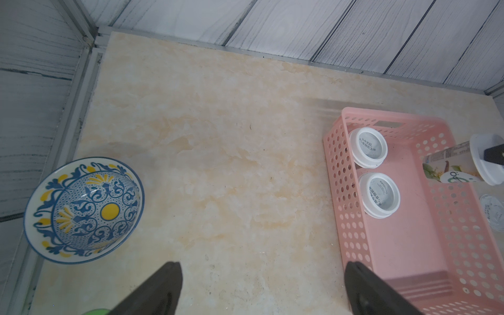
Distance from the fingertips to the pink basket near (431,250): 17.6 in.
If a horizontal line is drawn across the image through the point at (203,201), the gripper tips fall below it.
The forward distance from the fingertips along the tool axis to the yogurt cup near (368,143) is 9.3 in.
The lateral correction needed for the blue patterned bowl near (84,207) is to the left.
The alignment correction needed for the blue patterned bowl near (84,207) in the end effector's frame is 9.5 in to the left and 2.8 in down.
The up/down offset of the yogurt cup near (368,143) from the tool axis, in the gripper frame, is 0.9 in down.
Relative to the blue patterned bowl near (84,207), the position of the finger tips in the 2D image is lower.
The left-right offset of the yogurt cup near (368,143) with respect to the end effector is 7.8 in to the right.
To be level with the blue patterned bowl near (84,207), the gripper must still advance 5.3 in.
